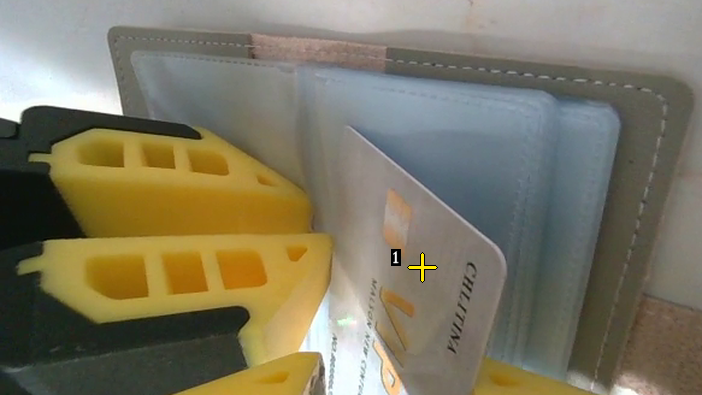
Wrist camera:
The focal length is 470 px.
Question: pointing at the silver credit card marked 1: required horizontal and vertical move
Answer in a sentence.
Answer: Lining the jaws up with the silver credit card marked 1 requires a translation of 0.6 centimetres right and 2.4 centimetres up.

